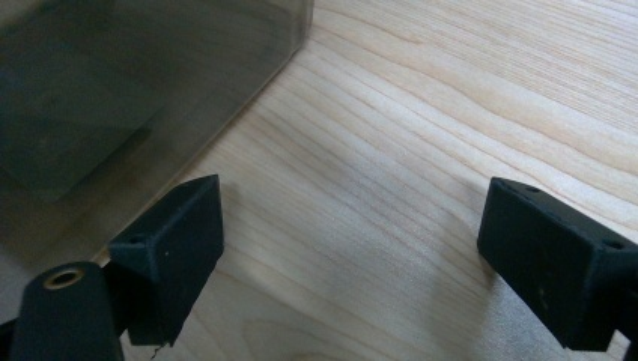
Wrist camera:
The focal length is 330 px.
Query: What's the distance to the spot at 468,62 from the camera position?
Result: 5.4 inches.
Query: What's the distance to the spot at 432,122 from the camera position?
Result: 4.8 inches.
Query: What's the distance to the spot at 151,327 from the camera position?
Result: 2.5 inches.
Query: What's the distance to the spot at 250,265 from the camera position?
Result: 3.9 inches.
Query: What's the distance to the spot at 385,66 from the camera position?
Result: 5.4 inches.
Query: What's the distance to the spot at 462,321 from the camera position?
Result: 3.6 inches.
